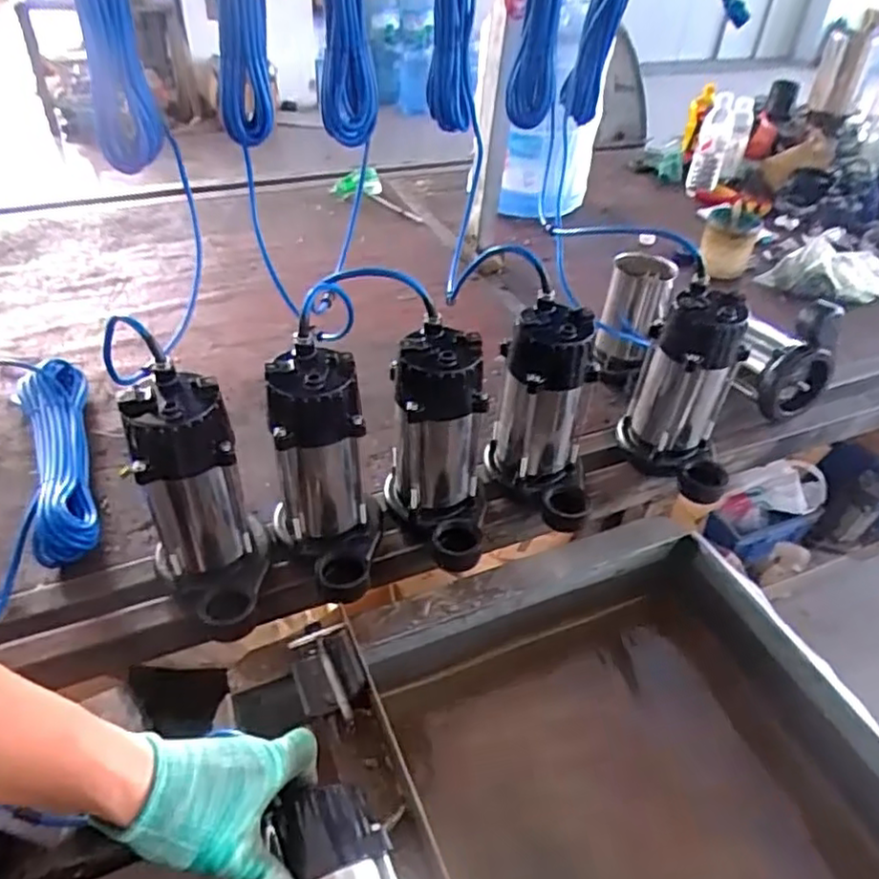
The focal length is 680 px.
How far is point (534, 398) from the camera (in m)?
0.743
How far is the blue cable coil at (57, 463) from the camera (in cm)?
85.7
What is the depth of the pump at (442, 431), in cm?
74.3
